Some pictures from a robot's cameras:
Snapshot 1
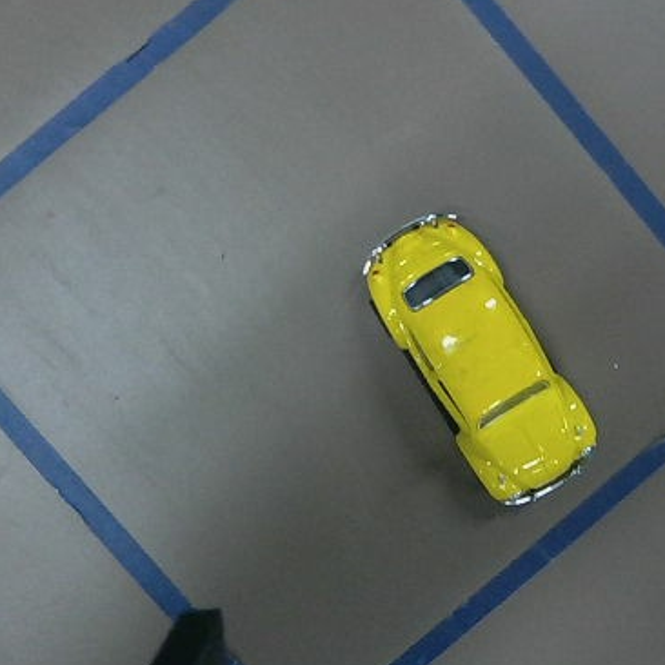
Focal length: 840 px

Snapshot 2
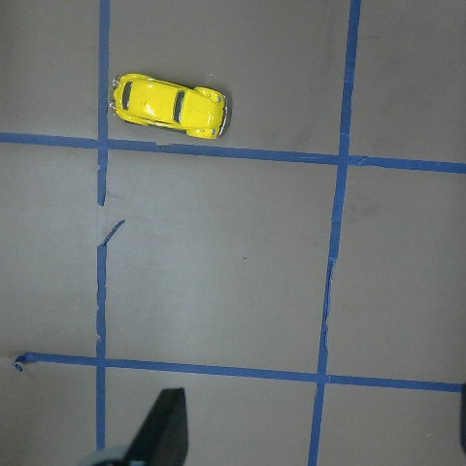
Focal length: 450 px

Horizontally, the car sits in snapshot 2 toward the left.
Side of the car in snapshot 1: right.
